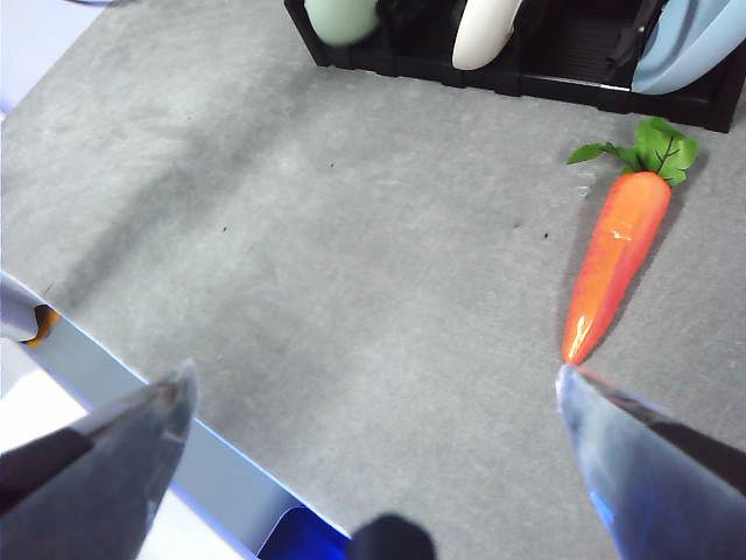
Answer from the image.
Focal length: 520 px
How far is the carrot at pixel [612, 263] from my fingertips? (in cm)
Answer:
~25.9 cm
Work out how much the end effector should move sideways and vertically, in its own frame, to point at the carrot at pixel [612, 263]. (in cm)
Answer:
right 15.0 cm / down 4.2 cm
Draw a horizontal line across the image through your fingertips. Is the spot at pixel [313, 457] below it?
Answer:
yes
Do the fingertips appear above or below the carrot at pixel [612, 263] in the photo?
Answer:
below
